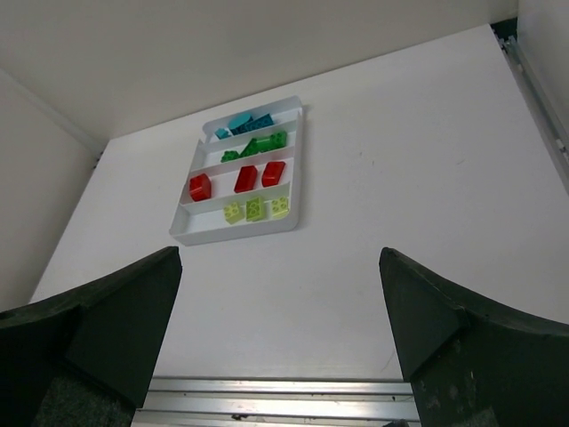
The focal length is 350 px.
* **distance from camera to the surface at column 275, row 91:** 90.8 cm
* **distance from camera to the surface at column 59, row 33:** 82.8 cm
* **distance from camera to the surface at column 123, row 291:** 10.1 cm
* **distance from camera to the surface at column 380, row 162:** 64.5 cm
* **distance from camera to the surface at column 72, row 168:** 105.9 cm
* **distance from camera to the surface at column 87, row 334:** 8.3 cm
